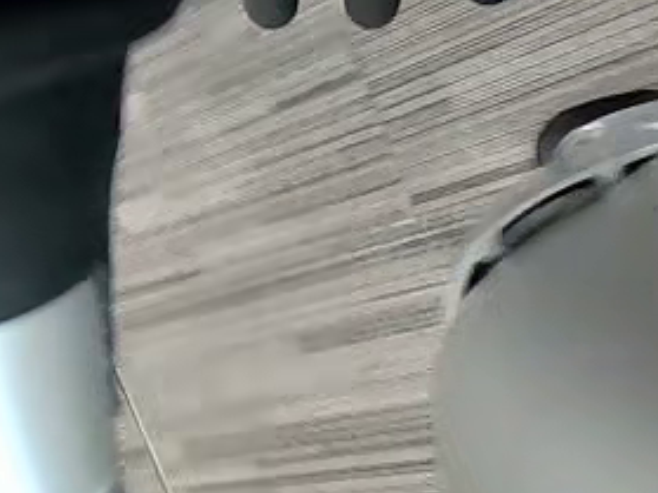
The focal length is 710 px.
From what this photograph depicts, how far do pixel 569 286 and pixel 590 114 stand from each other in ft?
1.584

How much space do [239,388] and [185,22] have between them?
39.4 cm

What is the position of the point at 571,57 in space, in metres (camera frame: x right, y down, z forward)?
(0.184, -0.143, 0.529)

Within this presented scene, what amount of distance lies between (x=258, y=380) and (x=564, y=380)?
2.340 ft

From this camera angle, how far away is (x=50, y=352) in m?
0.065

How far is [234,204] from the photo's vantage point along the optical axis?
28.60 inches

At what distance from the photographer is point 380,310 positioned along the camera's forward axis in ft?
2.215

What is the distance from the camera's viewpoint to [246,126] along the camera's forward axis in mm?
691

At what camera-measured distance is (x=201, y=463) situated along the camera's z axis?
850mm

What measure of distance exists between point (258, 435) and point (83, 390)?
0.759m

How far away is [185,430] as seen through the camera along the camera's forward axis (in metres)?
0.847

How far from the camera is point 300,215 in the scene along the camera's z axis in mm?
690

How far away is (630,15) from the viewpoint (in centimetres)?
50.5

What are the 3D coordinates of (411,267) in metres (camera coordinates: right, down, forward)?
(0.075, 0.019, 0.645)

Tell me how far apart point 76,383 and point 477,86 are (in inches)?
21.18

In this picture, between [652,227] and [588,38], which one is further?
[588,38]

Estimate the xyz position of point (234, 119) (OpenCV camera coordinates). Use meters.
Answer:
(-0.093, -0.126, 0.696)

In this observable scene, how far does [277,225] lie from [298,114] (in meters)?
0.116

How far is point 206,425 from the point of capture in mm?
831
